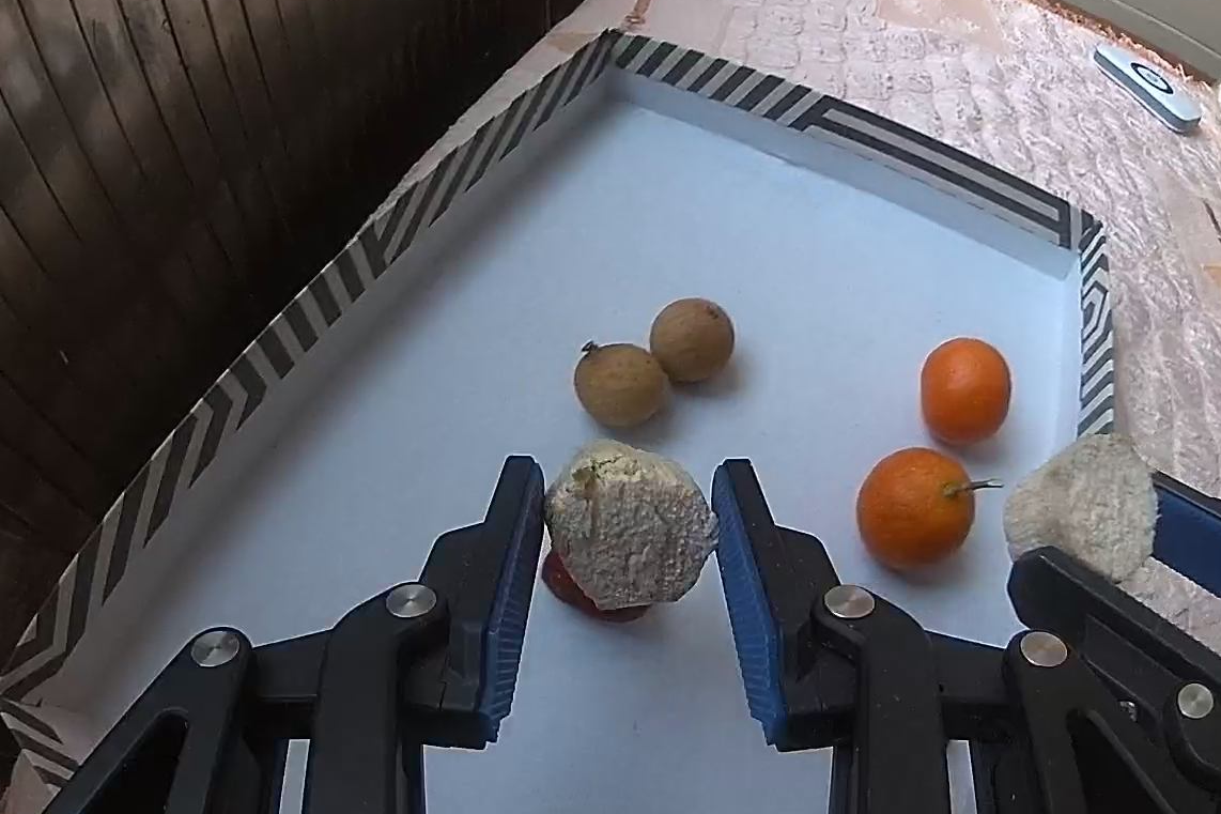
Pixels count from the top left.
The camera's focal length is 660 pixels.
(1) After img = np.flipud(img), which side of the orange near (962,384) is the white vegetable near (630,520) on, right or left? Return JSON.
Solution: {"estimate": "left"}
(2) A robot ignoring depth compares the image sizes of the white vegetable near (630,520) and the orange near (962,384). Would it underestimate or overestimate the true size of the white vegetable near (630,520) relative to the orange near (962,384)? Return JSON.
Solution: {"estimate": "overestimate"}
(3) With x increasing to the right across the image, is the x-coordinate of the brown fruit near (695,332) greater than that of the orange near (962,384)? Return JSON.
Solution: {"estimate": "no"}
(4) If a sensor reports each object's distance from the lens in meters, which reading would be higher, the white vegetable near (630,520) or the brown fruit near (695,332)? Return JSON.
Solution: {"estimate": "the brown fruit"}
